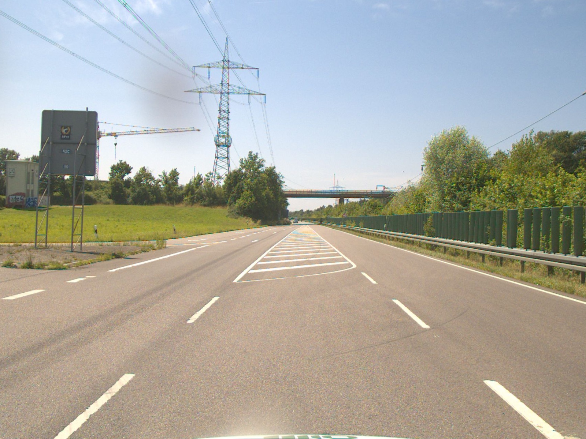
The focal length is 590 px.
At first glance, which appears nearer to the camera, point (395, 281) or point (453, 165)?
point (395, 281)

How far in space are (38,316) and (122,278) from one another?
5885mm

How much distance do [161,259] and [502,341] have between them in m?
16.5

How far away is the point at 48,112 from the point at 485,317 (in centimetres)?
2020

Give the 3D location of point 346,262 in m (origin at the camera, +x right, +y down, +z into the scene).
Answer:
(1.91, 1.48, 21.29)

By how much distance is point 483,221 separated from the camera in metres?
23.1

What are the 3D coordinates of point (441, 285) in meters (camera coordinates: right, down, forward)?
(3.55, 1.50, 14.26)

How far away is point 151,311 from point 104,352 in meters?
3.19

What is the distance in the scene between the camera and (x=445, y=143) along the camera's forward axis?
3873cm

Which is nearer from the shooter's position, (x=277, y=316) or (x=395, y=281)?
(x=277, y=316)

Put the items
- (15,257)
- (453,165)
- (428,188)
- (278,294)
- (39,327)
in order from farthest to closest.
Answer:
(428,188) → (453,165) → (15,257) → (278,294) → (39,327)

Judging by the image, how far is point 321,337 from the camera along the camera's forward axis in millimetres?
7794

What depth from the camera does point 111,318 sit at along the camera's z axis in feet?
29.7

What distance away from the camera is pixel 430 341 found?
7540 mm

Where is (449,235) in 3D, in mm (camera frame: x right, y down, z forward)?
(7298, 693, 27734)

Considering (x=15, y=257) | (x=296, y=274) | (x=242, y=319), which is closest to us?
(x=242, y=319)

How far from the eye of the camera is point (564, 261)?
15.2 meters

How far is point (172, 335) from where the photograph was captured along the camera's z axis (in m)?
7.89

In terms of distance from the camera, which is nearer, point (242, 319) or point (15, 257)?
point (242, 319)

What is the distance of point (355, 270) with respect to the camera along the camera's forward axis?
1822cm

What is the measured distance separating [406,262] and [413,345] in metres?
15.0

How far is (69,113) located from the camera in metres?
23.9

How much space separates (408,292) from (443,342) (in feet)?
17.2
